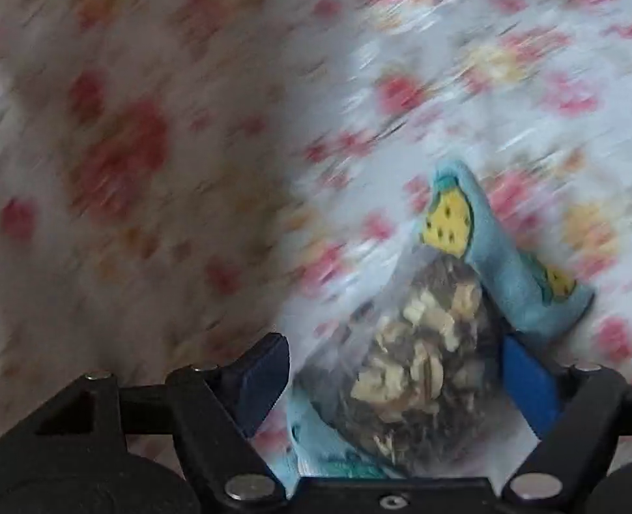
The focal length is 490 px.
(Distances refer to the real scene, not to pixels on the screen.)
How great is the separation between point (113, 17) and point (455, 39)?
0.522ft

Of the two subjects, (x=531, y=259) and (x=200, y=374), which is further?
(x=531, y=259)

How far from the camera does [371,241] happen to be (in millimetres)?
201

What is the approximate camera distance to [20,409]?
123 millimetres

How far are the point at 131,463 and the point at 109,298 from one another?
10.0 centimetres

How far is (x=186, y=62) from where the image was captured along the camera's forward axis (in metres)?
0.191

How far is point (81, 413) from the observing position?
0.287 ft

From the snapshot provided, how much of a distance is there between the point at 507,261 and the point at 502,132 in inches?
3.06

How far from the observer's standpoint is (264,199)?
0.722 ft

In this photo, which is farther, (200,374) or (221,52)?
(221,52)

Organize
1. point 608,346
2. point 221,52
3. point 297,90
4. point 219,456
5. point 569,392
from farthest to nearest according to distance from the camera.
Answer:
point 297,90 → point 221,52 → point 608,346 → point 569,392 → point 219,456

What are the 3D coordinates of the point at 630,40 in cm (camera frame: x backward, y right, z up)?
(-17.7, 14.5, 10.3)

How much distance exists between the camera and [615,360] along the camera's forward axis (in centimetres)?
14.9

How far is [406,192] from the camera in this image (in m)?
0.201

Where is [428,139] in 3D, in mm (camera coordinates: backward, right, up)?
(-204, 49, 51)

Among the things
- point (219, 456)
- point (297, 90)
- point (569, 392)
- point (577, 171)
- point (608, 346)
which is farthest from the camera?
point (297, 90)

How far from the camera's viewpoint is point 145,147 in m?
0.173

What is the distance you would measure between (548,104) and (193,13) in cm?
16.3

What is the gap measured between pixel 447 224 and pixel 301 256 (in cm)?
8.3

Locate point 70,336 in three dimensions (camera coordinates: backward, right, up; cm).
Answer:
(-14.1, -8.0, -2.6)

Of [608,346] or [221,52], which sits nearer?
[608,346]

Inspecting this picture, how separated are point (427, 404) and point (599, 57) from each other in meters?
0.175

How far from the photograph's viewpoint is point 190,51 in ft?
0.634
